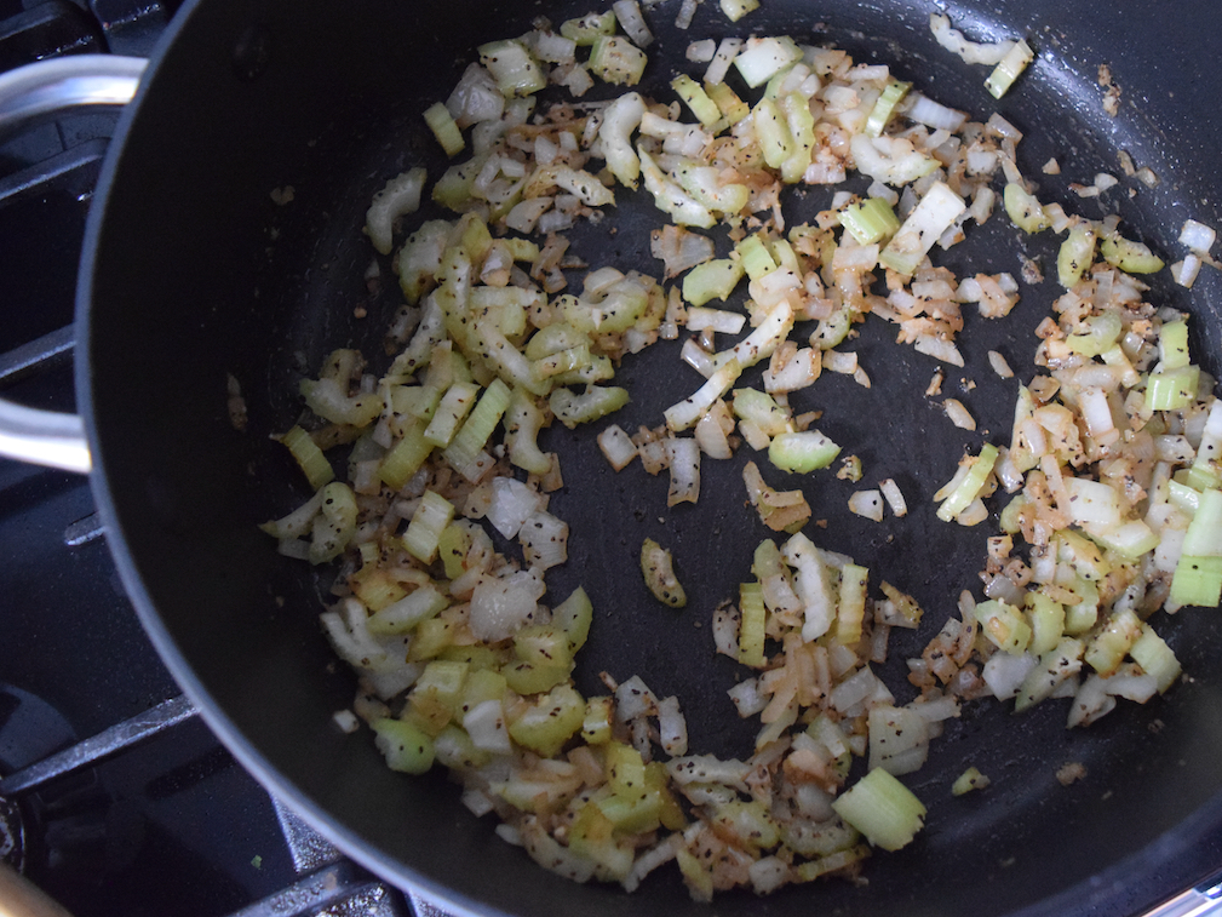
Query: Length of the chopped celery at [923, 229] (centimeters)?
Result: 1.9 cm
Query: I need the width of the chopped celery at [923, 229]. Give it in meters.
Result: 0.007 m
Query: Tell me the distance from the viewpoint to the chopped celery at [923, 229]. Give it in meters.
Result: 0.257 m
